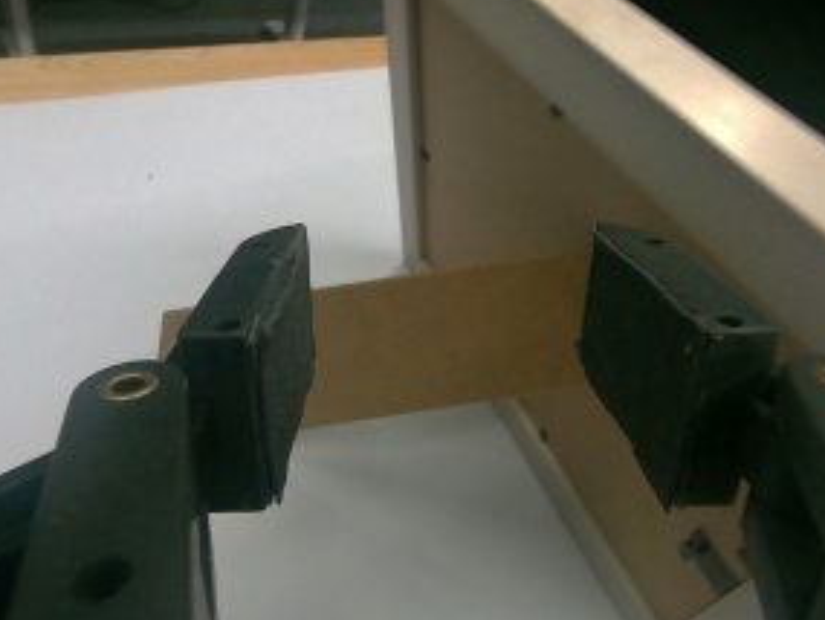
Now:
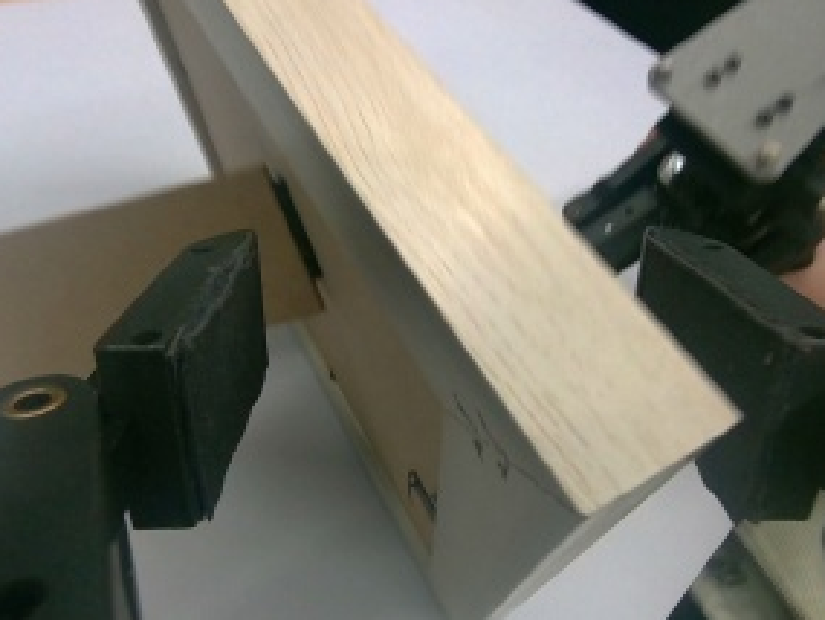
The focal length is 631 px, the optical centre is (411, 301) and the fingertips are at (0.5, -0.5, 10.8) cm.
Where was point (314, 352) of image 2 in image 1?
[523, 417]
